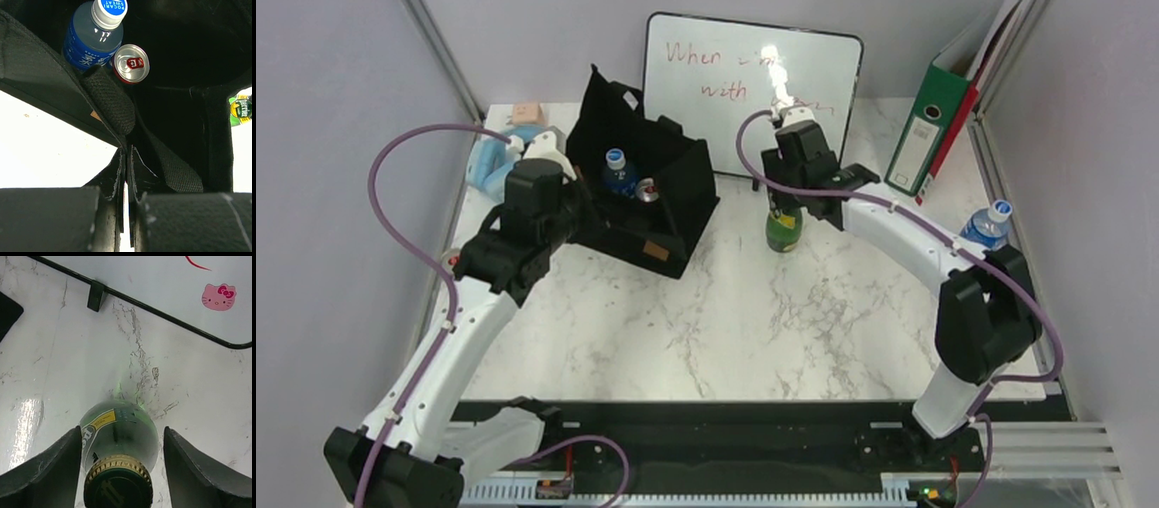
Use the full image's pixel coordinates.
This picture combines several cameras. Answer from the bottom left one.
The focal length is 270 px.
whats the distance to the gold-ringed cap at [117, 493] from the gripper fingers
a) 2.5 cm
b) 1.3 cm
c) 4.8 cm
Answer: c
